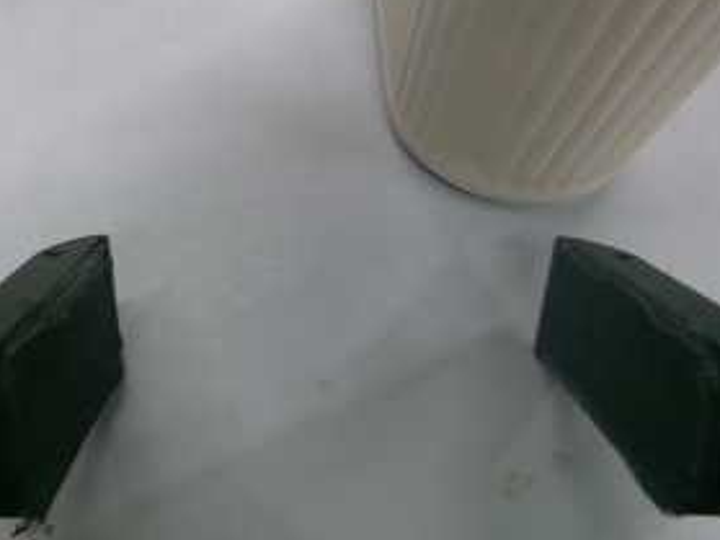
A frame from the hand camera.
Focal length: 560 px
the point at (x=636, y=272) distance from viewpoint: 0.084 m
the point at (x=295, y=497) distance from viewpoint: 0.096 m
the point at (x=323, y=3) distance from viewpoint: 0.145 m
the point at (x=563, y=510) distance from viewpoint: 0.101 m
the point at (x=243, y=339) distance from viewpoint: 0.106 m
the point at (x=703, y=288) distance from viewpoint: 0.123 m
